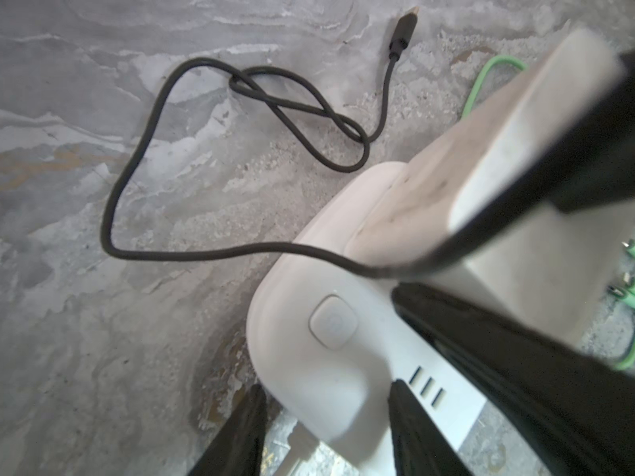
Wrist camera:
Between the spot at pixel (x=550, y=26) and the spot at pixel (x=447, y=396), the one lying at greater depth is the spot at pixel (x=550, y=26).
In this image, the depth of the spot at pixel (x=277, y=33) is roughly 12.9 centimetres.
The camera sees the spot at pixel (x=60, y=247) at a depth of 10.1 centimetres.
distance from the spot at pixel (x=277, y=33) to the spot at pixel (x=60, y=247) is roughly 12.3 centimetres
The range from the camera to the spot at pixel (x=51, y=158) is 10.3 centimetres.
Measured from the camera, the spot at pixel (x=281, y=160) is 12.4 centimetres away.
